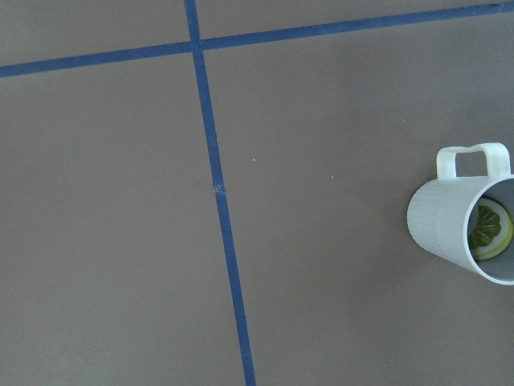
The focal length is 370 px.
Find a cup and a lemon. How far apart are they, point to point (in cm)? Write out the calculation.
Cup: at (442, 205), depth ≈ 30.8 cm
Lemon: at (490, 237), depth ≈ 32.7 cm
Gap in the image plane ≈ 5.9 cm
Depth gap = 32.7 - 30.8 = 1.9 cm
Total distance = √(gap in the image plane² + depth gap²) = √(5.9² + 1.9²) = 6.2 cm
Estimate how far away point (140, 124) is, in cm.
34.2
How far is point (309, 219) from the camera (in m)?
0.36
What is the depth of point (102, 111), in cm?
33.8
